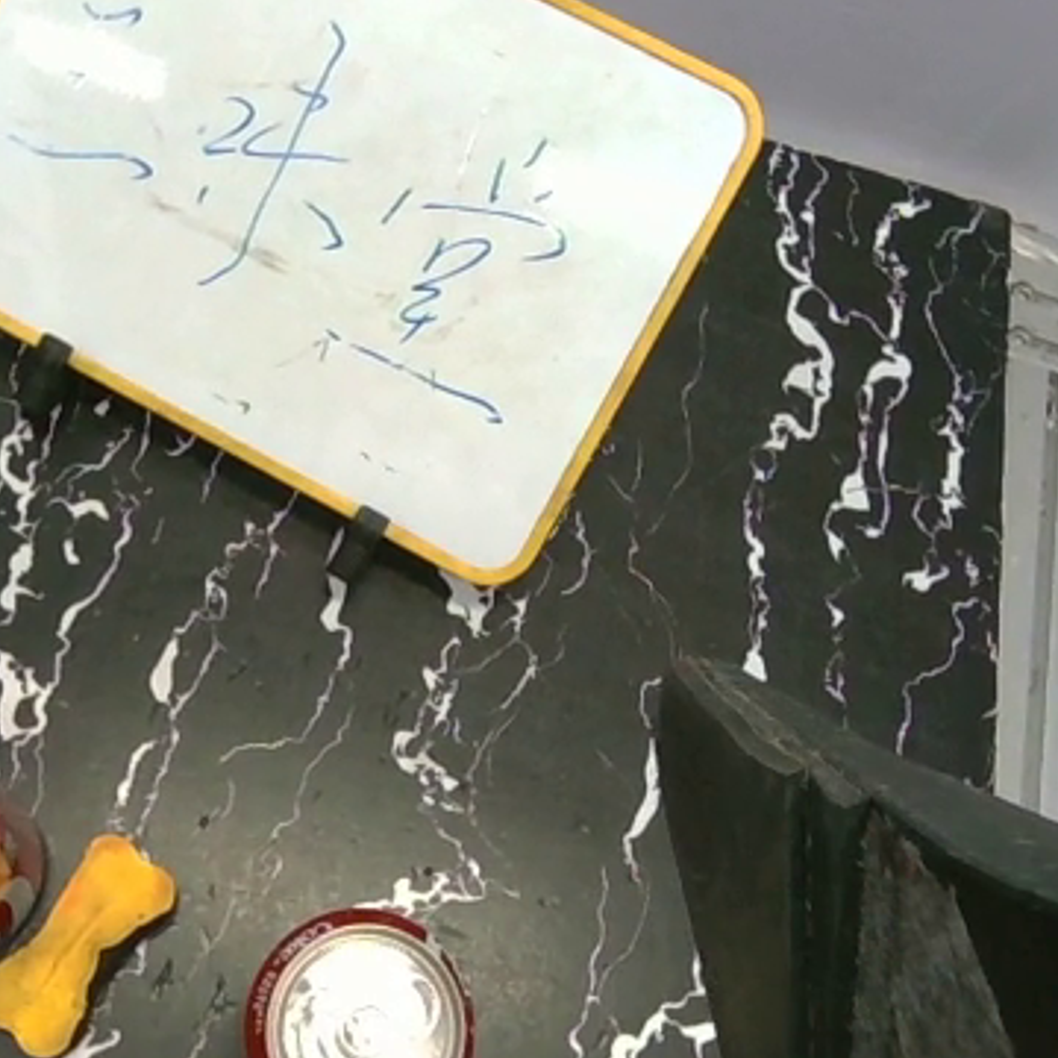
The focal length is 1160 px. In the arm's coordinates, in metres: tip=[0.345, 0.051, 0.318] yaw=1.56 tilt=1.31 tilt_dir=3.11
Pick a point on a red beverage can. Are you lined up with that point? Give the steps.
Red beverage can: pixel (360, 1009)
Going straight down, the gripper lands at: (271, 938)
Error right in the picture ≈ 0.021 m
Error up in the picture ≈ -0.031 m
Picture right, in the arm's axes = (cos(yaw), sin(yaw)) = (cos(1.56), sin(1.56)) = (0.011, 1.000)
Picture up, in the arm's axes = (-sin(yaw), cos(yaw)) = (-1.000, 0.011)
Move = error right × picture right + error up × picture up = 0.021 × (0.011, 1.000) + (-0.031) × (-1.000, 0.011) = (0.031, 0.021) m
Target = tip + move = (0.345, 0.051) + (0.031, 0.021) = (0.376, 0.072) m
Distance to move = √(0.031² + 0.021²) = 0.037 m
Lined up (within 0.02 m)? 0.037 ≥ 0.02, so no
